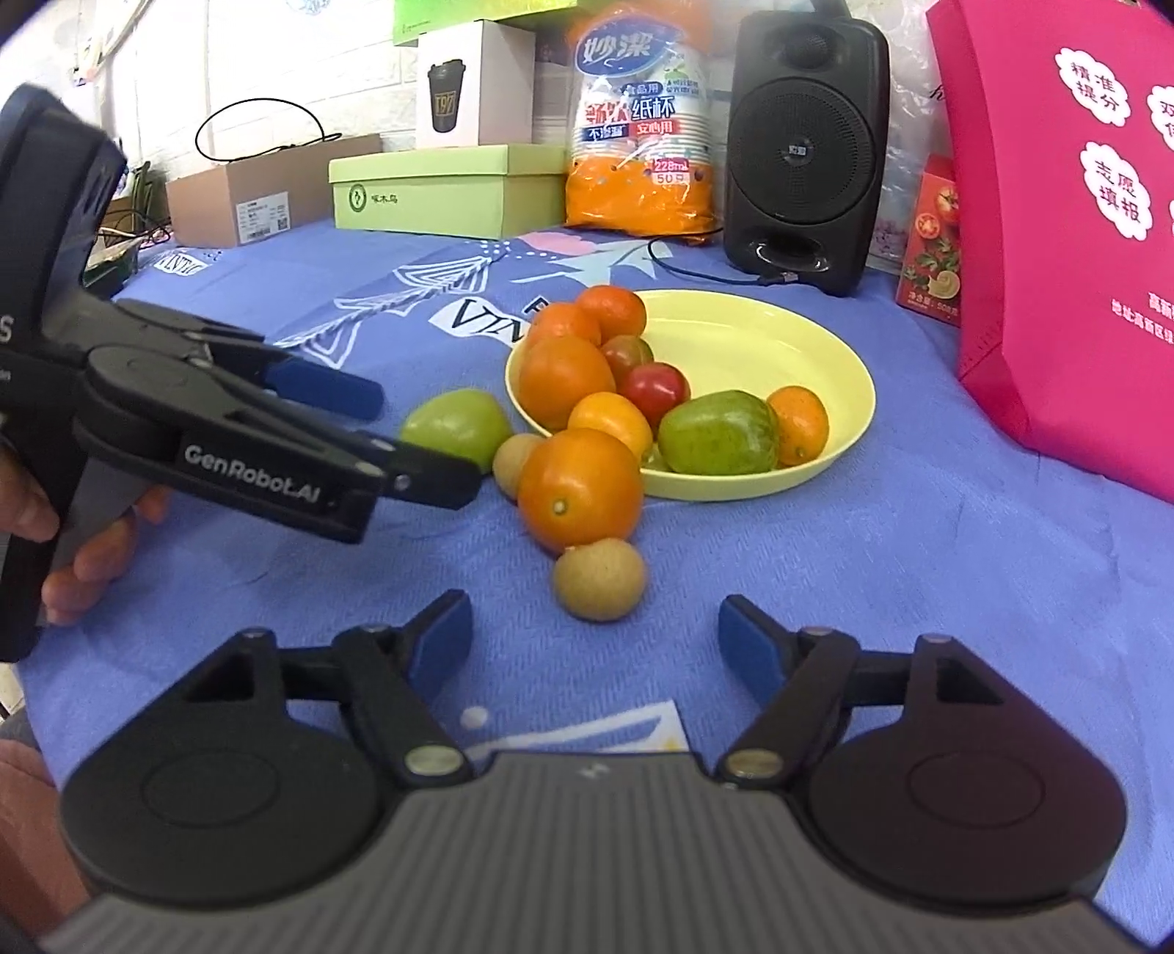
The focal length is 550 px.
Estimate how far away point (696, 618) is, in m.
0.16
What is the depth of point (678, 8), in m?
0.38
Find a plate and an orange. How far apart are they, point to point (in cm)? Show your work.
Plate: at (742, 338), depth ~ 31.4 cm
Orange: at (580, 489), depth ~ 16.3 cm
Gap across the image ~ 12.7 cm
Depth gap = 31.4 - 16.3 = 15.1 cm
Total distance = sqrt(gap across the image**2 + depth gap**2) = sqrt(12.7**2 + 15.1**2) = 19.7 cm
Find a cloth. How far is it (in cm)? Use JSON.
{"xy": [954, 588], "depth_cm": 16.8}
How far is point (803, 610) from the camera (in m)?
0.16
